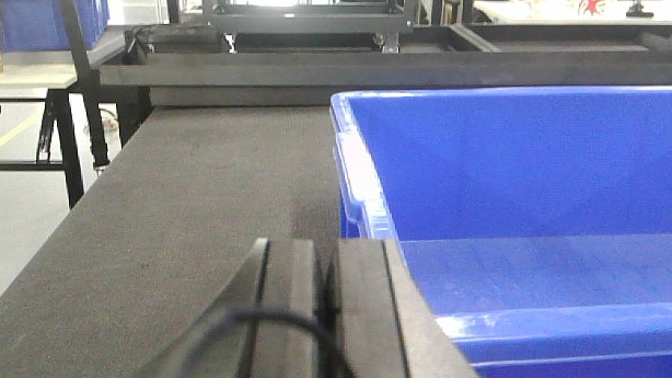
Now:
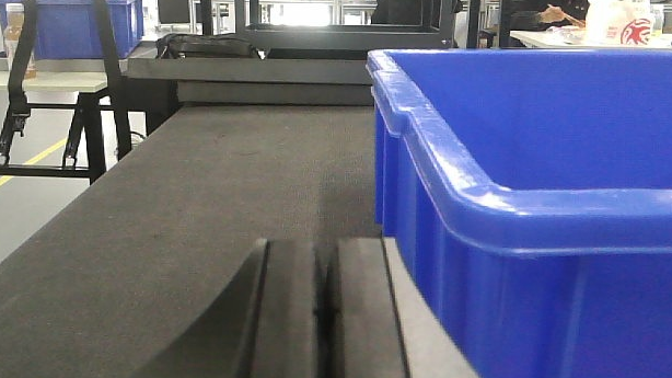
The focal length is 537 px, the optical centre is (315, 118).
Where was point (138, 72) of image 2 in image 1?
[110, 79]
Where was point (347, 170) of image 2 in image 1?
[316, 182]
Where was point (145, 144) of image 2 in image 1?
[122, 157]
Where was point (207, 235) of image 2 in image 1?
[190, 262]
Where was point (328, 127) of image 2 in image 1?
[298, 130]
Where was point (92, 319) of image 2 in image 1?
[94, 358]
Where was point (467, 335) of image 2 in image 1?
out of view
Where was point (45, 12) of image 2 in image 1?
[8, 5]
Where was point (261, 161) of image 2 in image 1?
[235, 174]
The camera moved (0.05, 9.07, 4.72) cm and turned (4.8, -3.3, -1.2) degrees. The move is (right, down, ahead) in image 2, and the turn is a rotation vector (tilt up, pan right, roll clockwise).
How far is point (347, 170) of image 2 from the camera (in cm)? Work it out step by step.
Match in image 1: (316, 182)
Lens distortion: small
With the camera's turn undone = (316, 182) rotated by (-4.8, 3.3, 1.2) degrees = (345, 229)
Parallax in y = 229 - 170 = 59 px
Pixels from centre = 229 - 118 = 111 px
Depth = (focal length * move down - pixels from centre * move ahead) / parallax = (537 * 9.07 - 111 * 4.72) / 59 = (4870.59 - 523.92) / 59 = 4346.67 / 59 = 73.7 cm
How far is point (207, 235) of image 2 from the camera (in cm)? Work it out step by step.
Match in image 1: (190, 262)
Lens distortion: small
With the camera's turn undone = (190, 262) rotated by (-4.8, 3.3, 1.2) degrees = (216, 307)
Parallax in y = 307 - 235 = 72 px
Pixels from centre = 307 - 118 = 189 px
Depth = (focal length * move down - pixels from centre * move ahead) / parallax = (537 * 9.07 - 189 * 4.72) / 72 = (4870.59 - 892.08) / 72 = 3978.51 / 72 = 55.3 cm
